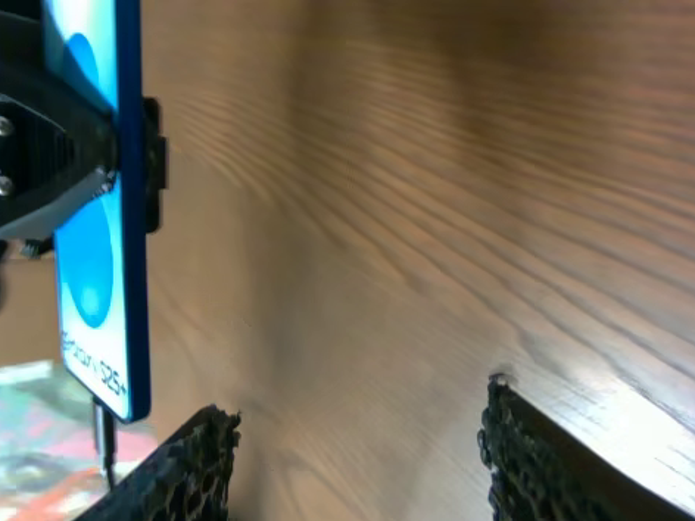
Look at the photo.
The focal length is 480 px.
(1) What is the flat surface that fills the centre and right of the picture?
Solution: A wood-grain surface
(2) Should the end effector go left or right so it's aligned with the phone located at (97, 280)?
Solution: Left.
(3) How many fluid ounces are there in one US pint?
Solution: 16 US fluid ounces
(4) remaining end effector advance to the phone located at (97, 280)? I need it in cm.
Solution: 7.7 cm.
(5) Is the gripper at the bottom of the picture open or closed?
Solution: It is open
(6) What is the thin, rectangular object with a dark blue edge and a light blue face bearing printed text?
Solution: It appears to be a mobile phone.
